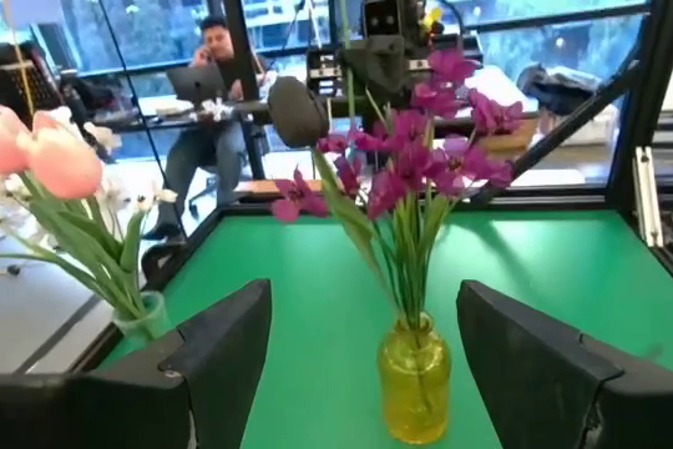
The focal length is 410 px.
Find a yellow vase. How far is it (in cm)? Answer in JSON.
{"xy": [415, 363], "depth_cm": 32.2}
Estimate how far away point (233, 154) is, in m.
2.45
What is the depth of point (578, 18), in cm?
289.0
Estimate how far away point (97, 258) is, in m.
0.31
